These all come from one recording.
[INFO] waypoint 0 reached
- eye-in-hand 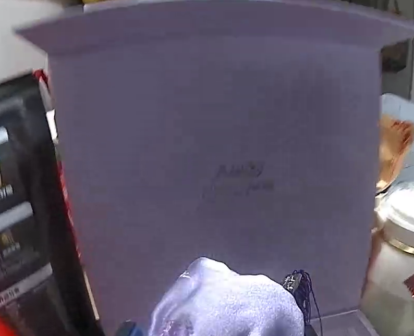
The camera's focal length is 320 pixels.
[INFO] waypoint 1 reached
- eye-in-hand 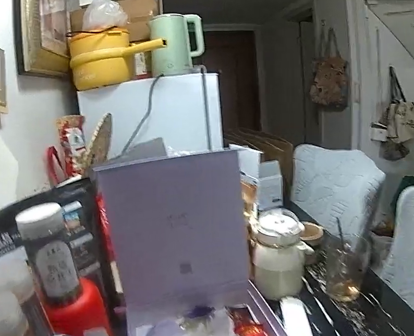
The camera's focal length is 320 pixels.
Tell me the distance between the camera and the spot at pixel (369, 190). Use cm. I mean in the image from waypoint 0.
About 21.9 centimetres.
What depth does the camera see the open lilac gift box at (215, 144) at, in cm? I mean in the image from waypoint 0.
About 19.8 centimetres.
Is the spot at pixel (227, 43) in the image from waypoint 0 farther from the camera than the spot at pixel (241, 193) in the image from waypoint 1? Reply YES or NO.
NO.
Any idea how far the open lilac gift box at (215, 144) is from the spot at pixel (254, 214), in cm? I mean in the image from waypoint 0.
About 5.4 centimetres.
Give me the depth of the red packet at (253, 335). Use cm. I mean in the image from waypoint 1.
About 42.1 centimetres.
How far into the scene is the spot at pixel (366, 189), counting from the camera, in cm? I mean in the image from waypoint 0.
About 21.8 centimetres.
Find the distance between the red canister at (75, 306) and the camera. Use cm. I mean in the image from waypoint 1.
About 34.3 centimetres.
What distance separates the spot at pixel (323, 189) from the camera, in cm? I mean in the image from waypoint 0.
About 21.3 centimetres.
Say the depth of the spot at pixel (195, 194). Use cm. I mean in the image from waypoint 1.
About 50.3 centimetres.
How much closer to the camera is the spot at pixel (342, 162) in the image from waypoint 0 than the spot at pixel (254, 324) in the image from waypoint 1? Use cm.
24.7 centimetres.
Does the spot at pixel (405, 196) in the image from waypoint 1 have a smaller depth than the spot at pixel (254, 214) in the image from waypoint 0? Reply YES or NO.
NO.
